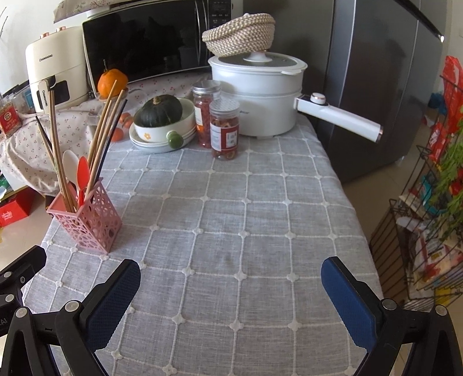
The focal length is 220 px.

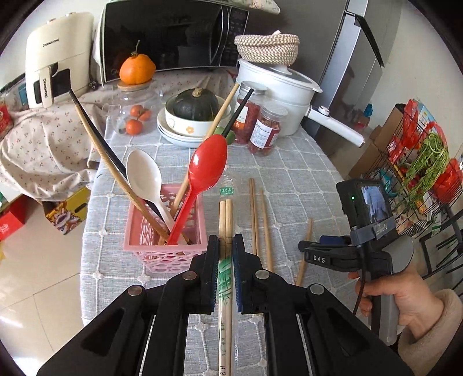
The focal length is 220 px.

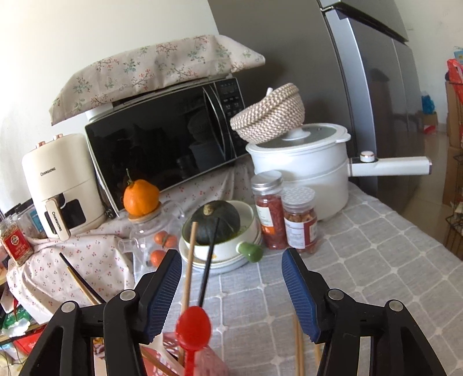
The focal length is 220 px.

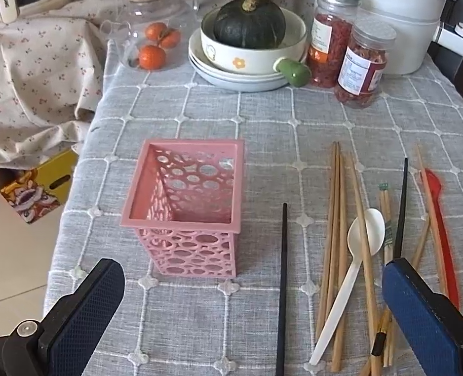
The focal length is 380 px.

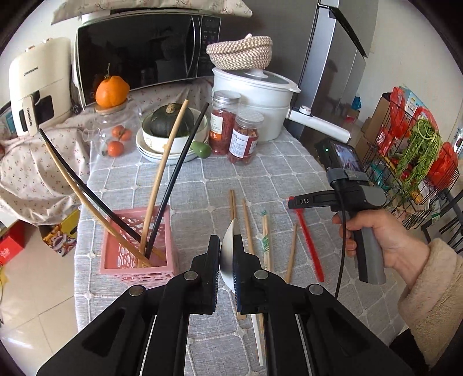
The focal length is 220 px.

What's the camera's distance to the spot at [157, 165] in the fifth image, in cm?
36.8 centimeters or so.
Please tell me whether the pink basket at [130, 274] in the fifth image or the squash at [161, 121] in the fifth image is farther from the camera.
The squash, by depth.
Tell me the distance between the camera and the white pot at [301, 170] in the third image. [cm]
The camera is 39.0 centimeters from the white pot at [301, 170] in the third image.
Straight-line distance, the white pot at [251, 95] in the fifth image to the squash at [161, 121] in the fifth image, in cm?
I get 20.8 centimeters.
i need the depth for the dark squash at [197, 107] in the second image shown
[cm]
I'd estimate 32.2 centimeters.
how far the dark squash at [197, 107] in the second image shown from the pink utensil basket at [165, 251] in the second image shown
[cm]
Roughly 28.8 centimeters.
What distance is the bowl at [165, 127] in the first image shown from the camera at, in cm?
The depth is 41.7 centimeters.
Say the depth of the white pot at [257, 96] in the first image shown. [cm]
It's roughly 41.7 centimeters from the lens.
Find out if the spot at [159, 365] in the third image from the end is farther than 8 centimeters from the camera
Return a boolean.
True
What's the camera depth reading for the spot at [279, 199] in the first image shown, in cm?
The camera is 37.7 centimeters from the spot at [279, 199] in the first image shown.
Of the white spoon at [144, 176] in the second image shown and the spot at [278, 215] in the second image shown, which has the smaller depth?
The white spoon at [144, 176] in the second image shown sits closer.
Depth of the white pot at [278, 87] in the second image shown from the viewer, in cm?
Close to 34.4 centimeters.
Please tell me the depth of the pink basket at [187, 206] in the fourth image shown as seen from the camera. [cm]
Somewhere near 29.7 centimeters.
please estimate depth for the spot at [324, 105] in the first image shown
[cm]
42.1 centimeters, roughly.
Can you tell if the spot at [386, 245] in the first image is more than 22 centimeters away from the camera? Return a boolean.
True
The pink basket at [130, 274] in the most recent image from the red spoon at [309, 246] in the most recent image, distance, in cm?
About 28.0 centimeters.
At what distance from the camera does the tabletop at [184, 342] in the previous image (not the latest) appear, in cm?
The camera is 23.4 centimeters from the tabletop at [184, 342] in the previous image (not the latest).
